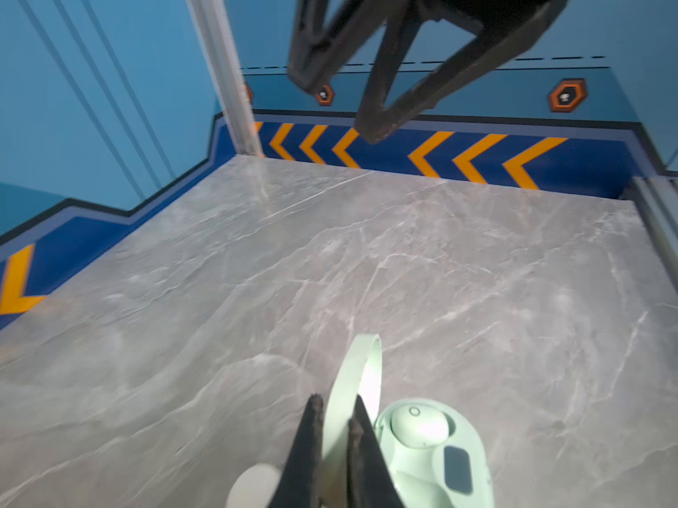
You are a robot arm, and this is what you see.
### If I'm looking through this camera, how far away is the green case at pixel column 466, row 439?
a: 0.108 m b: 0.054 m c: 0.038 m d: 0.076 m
a

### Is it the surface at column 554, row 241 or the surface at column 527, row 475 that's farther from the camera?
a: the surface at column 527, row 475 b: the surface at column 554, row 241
b

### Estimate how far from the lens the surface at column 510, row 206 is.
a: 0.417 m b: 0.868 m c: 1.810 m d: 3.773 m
a

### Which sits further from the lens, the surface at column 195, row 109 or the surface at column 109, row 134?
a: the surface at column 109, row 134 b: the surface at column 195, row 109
b

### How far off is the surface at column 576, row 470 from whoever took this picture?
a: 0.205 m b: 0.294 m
a

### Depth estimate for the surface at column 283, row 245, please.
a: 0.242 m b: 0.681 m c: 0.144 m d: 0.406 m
d

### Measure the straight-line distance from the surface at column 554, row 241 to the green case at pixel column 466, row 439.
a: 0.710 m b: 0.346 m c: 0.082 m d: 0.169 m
b

